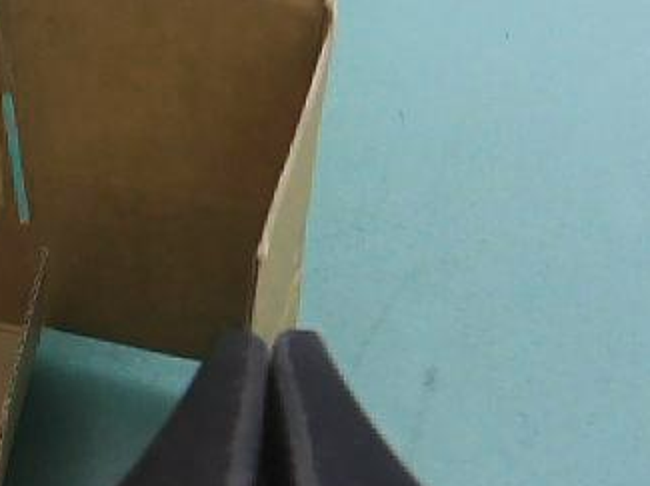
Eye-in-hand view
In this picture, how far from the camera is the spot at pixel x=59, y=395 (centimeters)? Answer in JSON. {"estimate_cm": 40.9}
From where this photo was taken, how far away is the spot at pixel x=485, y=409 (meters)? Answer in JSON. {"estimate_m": 0.428}
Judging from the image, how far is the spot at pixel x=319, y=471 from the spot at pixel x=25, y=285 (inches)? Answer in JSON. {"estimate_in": 13.0}
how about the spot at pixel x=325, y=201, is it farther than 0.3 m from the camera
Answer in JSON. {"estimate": true}
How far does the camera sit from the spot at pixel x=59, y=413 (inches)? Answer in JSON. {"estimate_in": 16.0}
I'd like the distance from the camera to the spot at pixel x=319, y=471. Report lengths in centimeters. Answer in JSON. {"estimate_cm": 8.9}
